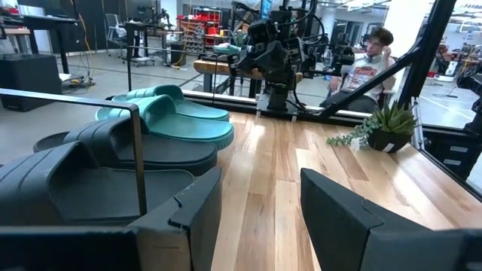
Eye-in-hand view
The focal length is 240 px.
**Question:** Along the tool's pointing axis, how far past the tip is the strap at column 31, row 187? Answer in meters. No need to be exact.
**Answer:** Approx. 0.09 m.

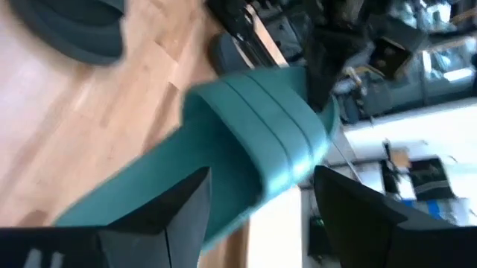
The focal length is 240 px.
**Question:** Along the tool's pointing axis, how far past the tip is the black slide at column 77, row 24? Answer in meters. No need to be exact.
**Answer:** Approx. 0.17 m.

